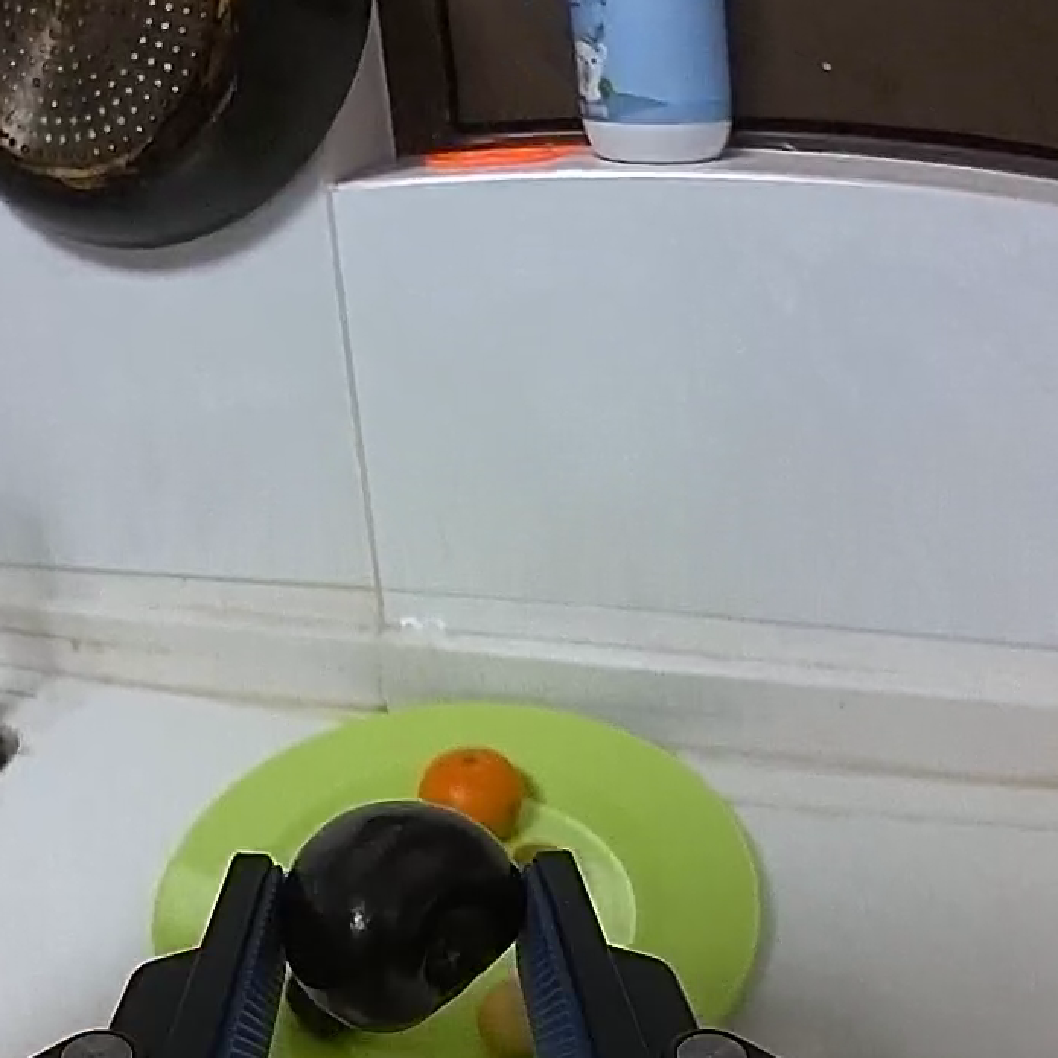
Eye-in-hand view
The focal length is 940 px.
Could you check if the dark round fruit at <399, 901> is to the left or right of the green plate at <670, 874> in this image?
A) left B) right
Answer:
A) left
Pick the green plate at <670, 874> as your reference: is the orange at <483, 786> to the left or to the right in the frame?
A) right B) left
Answer:
B) left
Suppose the green plate at <670, 874> doesn't move. Would the dark round fruit at <399, 901> have to travel farther from the camera or closer to the camera to reach it?
A) closer B) farther
Answer:
B) farther
Compared with 0.68 in, is the dark round fruit at <399, 901> narrower?
A) Yes B) No
Answer:
B) No
Relative to where the dark round fruit at <399, 901> is, is the orange at <483, 786> farther from the lens or closer to it?
A) farther B) closer
Answer:
A) farther
